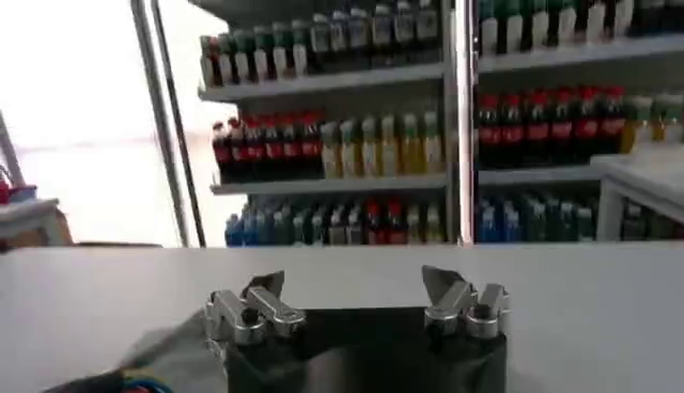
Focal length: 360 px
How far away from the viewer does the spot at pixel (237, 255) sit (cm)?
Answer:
Maybe 46.2 cm.
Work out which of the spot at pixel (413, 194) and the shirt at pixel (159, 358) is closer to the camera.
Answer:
the shirt at pixel (159, 358)
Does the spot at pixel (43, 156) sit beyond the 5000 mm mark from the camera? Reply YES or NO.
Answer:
NO.
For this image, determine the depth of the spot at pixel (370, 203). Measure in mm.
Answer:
1279 mm or so.
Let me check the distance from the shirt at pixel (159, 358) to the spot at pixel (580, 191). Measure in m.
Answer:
1.282 m or so.
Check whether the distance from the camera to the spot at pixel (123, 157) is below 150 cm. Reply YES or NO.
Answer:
NO.
